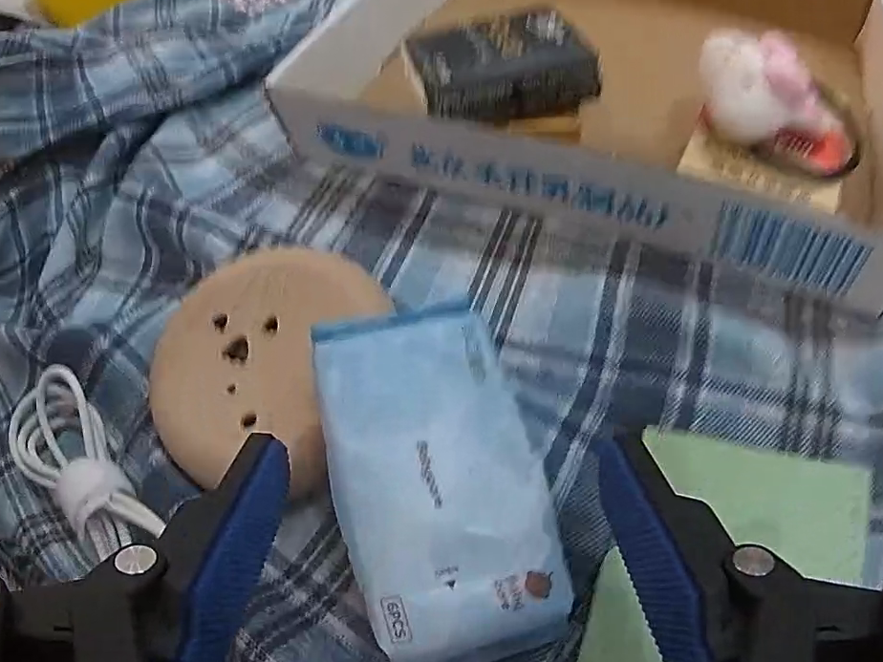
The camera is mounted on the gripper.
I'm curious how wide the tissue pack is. ~4 centimeters.
